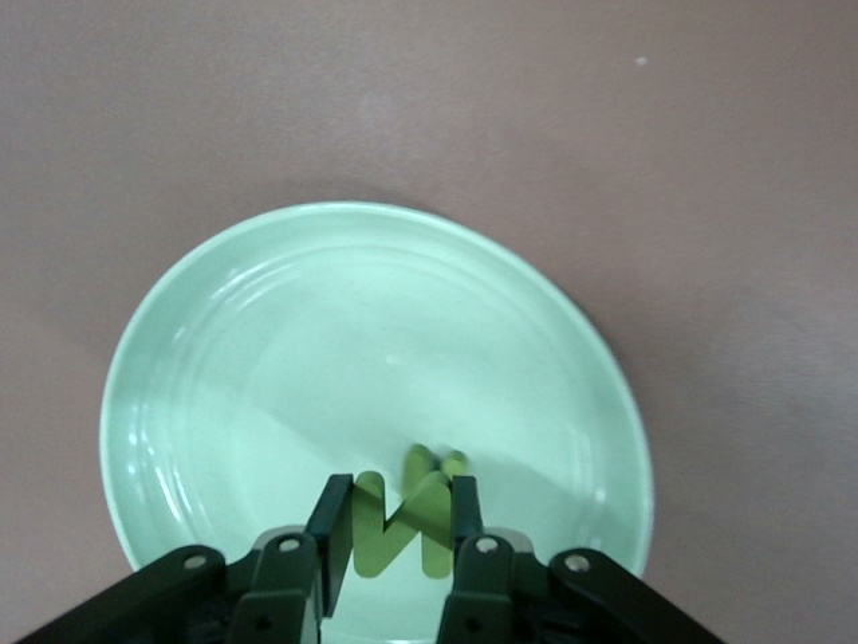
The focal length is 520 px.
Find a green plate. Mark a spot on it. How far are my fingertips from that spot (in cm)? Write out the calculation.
Where the fingertips would meet: at (400, 524), depth ≈ 16.4 cm
Green plate: at (326, 338), depth ≈ 19.9 cm
Ahead = object depth − fingertip depth = 19.9 − 16.4 = 3.5 cm
Right of the fingertips ≈ -3.1 cm
Down from the fingertips ≈ -5.8 cm
Straight-line distance = √(ahead² + right² + down²) = √(3.5² + (-3.1)² + (-5.8)²) = 7.4 cm
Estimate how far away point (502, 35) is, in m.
0.174
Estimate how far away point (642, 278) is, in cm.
18.0
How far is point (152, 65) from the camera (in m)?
0.195
